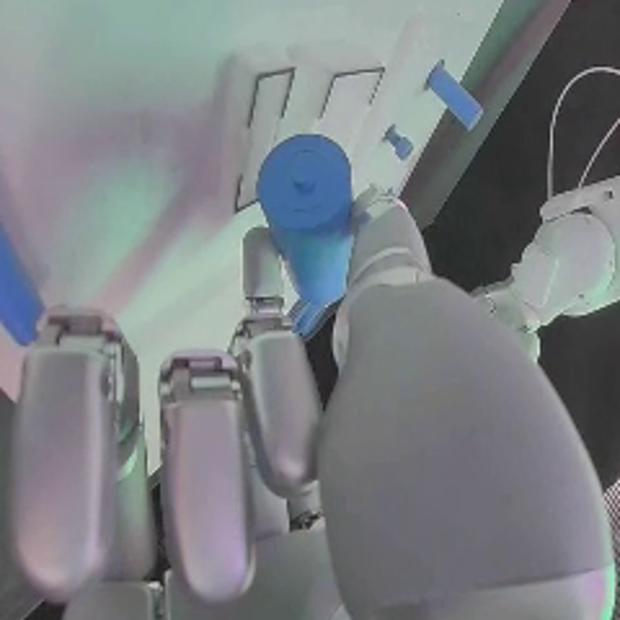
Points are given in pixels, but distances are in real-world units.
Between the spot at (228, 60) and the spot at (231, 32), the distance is 0.3 in.
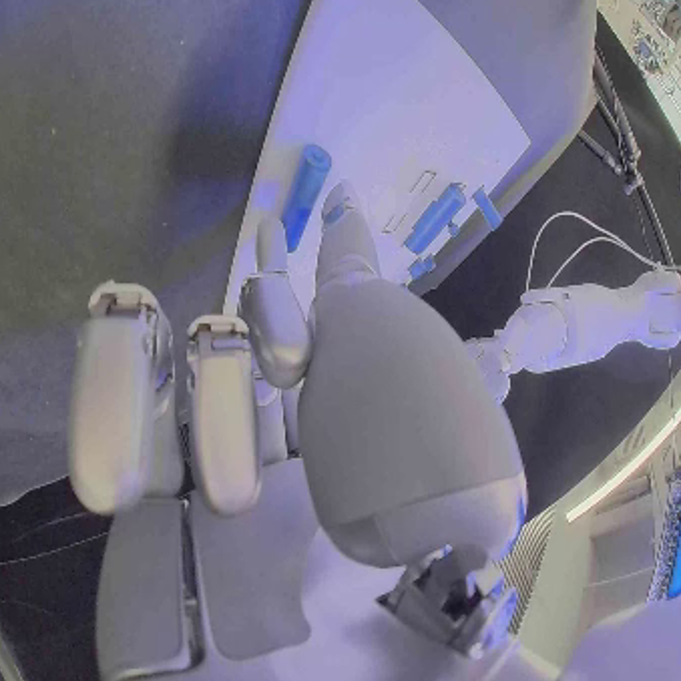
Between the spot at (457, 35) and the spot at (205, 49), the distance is 4.7 in.
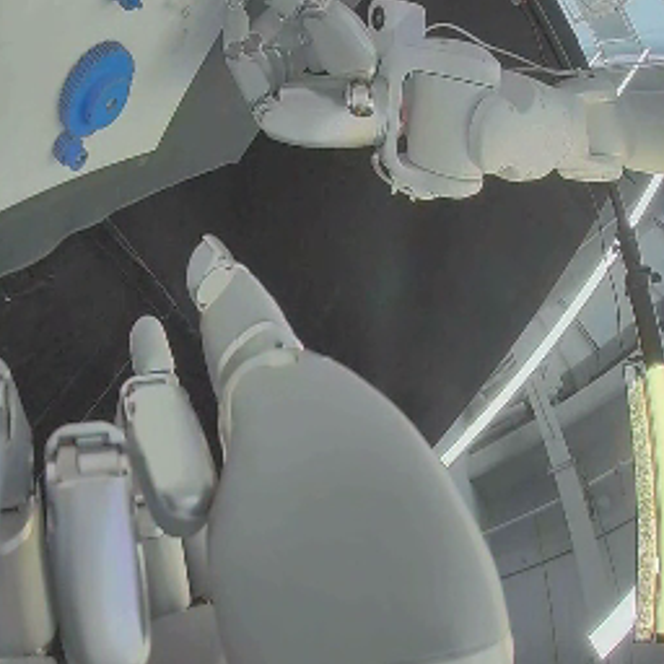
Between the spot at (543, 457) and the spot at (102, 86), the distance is 118.2 in.
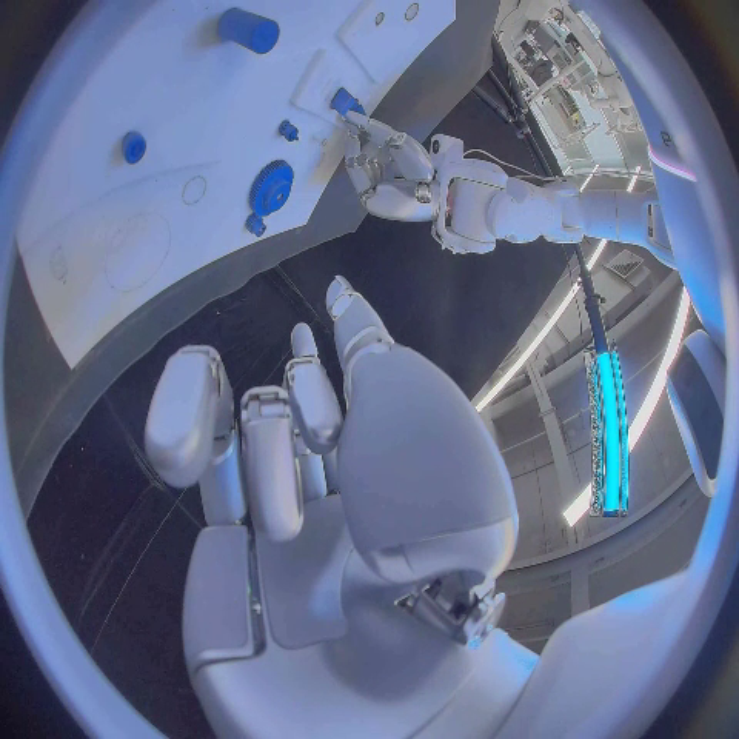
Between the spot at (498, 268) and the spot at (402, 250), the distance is 17.0 in.
